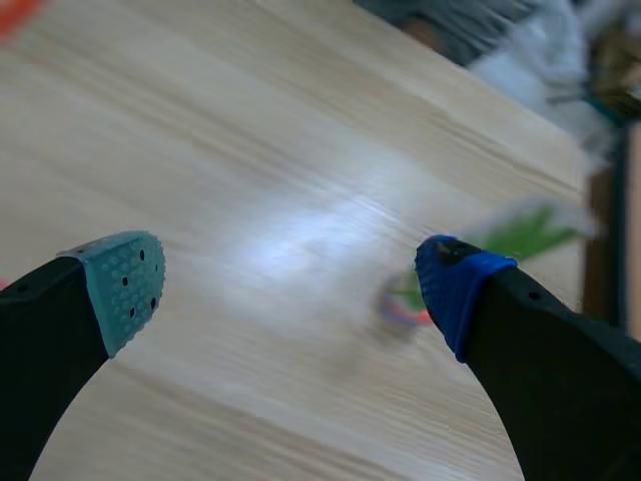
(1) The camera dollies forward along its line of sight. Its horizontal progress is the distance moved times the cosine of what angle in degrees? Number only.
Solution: 63
